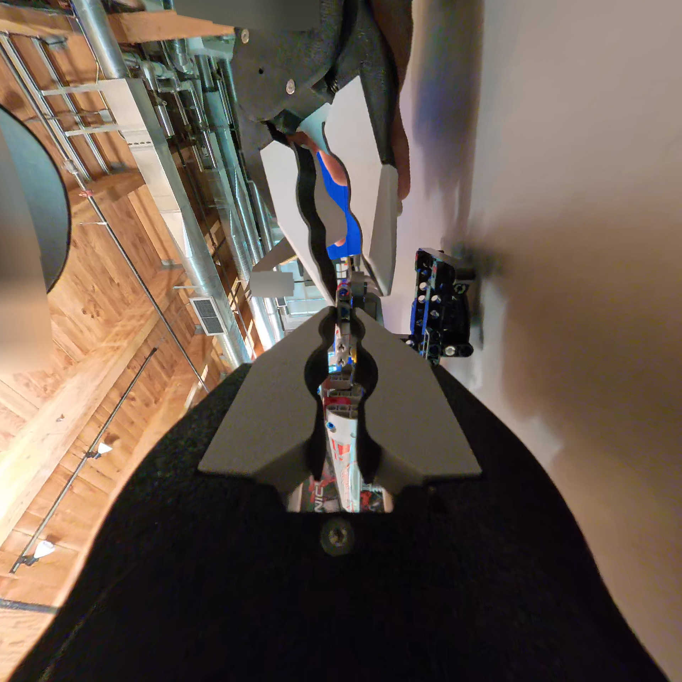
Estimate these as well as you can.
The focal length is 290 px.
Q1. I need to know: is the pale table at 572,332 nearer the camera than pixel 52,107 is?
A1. Yes.

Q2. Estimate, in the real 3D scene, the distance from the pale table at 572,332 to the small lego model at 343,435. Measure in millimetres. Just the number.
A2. 111

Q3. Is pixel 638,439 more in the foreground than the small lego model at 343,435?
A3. Yes.

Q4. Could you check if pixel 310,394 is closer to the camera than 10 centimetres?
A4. Yes.

